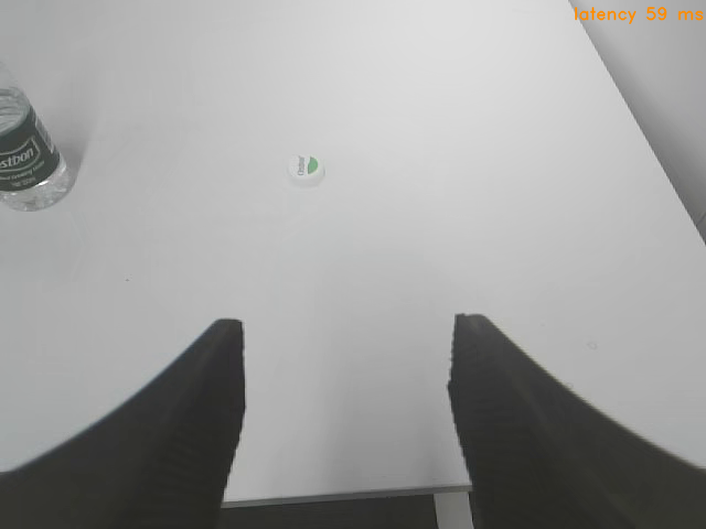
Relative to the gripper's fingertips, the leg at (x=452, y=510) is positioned 6.4 cm to the right, 21.0 cm down and 13.2 cm forward.
